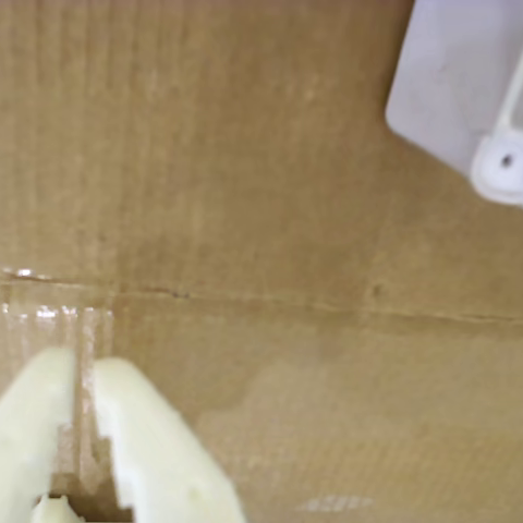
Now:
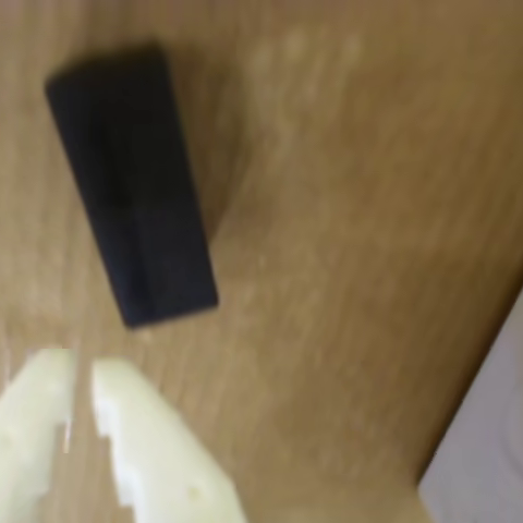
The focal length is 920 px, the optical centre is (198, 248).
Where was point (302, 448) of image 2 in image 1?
[237, 68]
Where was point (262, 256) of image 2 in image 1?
out of view
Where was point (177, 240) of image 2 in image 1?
out of view
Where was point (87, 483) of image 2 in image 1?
out of view
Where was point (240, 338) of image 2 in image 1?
out of view
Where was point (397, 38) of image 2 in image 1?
out of view
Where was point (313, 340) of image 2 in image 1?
out of view
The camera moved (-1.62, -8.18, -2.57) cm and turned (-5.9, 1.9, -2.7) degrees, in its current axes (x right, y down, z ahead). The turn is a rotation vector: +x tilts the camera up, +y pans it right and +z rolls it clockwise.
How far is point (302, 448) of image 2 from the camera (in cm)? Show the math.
Match in image 1: (237, 68)
Lens distortion: small
Without the rotation = (237, 68) rotated by (5.9, -1.9, 2.7) degrees = (218, -31)
Disparity in y = -31 - 448 = -479 px
Pixels from centre = -31 - 248 = -279 px
Depth = (focal length * move down - pixels from centre * move ahead) / disparity = (920 * (-8.18) - (-279) * (-2.57)) / (-479) = (-7525.6 - 717.03) / (-479) = -8242.63 / (-479) = 17.2 cm
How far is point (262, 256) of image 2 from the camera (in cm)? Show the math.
Match in image 1: out of view, so can't triangulate
Depth ≈ 14.6 cm
